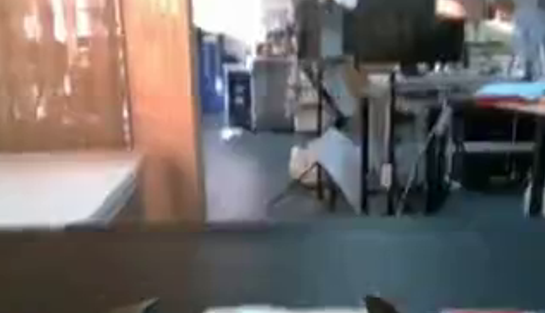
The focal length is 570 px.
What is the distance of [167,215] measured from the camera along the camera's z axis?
1.34 metres

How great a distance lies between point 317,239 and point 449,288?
182 mm

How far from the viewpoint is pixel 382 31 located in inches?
102.13

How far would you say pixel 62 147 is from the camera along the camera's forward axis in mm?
1514

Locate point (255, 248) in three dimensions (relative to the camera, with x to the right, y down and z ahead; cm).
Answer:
(-2.1, 10.7, 65.6)

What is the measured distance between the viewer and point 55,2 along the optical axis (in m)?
1.45

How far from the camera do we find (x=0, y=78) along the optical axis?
1.48 meters

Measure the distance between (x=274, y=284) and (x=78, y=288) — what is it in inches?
7.82

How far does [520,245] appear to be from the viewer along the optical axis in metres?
0.64

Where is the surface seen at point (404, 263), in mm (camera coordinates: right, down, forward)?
(137, 112, 598)

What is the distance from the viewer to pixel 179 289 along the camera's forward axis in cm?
55.2

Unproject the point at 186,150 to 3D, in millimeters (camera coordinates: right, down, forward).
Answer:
(-191, -13, 1246)

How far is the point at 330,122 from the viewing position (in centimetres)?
435.5

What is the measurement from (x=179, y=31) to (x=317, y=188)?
3.05 metres

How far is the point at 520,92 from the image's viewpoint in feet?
6.95

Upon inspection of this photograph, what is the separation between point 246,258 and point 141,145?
87.1cm
